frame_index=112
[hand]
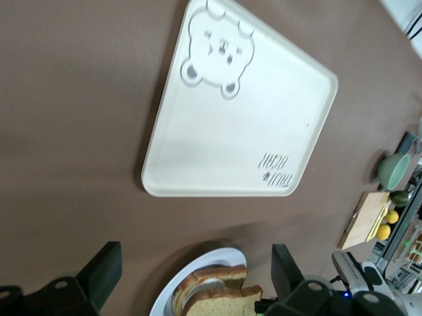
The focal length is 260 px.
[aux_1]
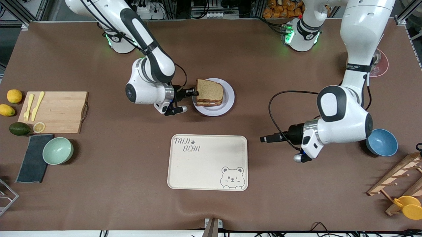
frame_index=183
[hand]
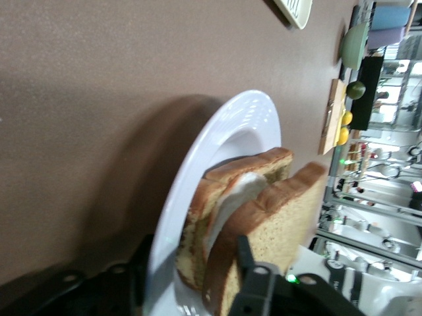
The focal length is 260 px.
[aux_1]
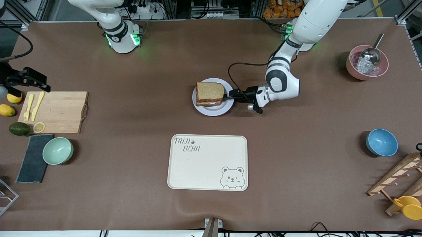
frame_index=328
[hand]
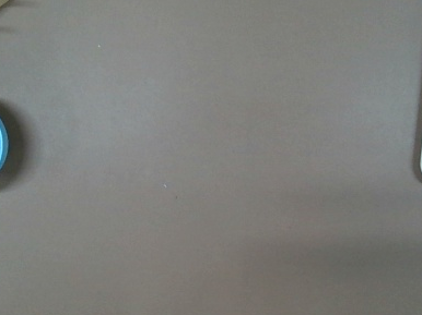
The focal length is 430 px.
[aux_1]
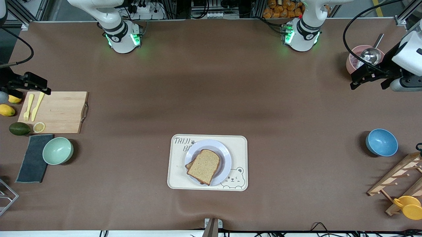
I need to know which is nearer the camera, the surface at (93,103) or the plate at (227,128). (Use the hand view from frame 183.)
the surface at (93,103)
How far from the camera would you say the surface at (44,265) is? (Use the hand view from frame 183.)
113 mm
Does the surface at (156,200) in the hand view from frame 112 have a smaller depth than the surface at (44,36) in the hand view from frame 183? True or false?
false
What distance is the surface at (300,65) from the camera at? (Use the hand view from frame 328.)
607 mm
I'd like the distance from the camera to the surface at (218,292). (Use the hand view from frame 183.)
162 mm
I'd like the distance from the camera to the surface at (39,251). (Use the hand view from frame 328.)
616 mm
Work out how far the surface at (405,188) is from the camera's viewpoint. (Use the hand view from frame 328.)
609 mm
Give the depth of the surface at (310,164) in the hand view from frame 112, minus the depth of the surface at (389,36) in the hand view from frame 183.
-325 mm
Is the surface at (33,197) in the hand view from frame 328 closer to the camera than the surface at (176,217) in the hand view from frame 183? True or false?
false
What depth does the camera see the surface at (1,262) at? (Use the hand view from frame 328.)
617 mm
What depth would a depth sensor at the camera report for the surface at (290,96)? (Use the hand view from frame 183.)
404 mm
